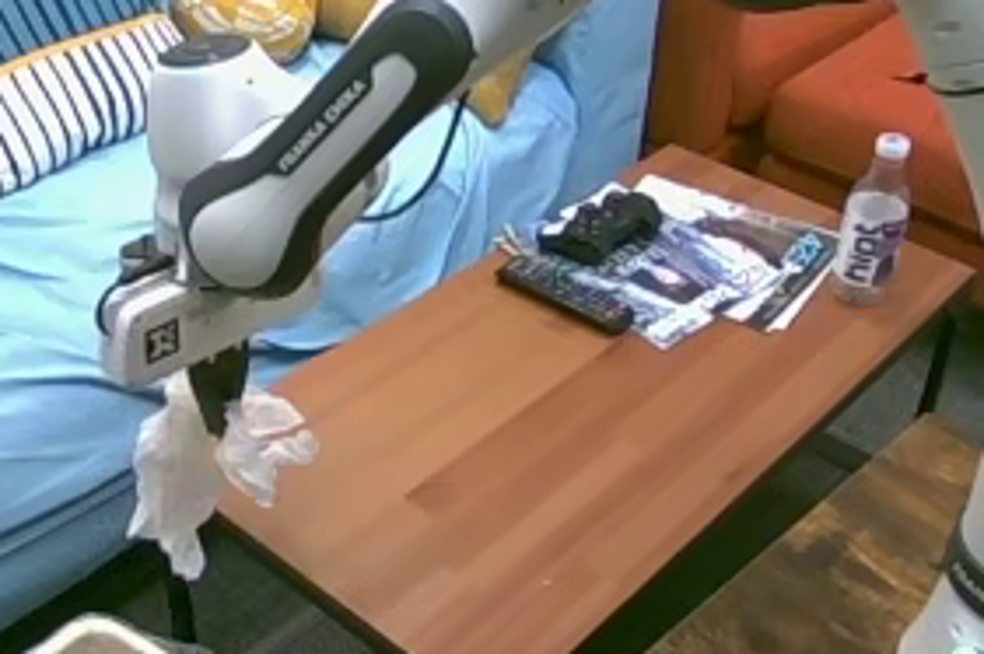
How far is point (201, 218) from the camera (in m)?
0.920
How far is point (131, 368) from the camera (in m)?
1.061
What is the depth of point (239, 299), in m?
1.112
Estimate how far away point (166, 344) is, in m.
1.076
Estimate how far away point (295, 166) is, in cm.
88.6
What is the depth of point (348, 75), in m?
0.854
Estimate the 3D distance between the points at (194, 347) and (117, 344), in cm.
6.8
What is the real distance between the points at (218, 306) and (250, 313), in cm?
3.4
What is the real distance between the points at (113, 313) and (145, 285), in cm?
3.2
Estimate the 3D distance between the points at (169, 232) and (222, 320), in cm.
9.7
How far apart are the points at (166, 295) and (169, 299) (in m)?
0.005
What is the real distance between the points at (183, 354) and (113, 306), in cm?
7.9
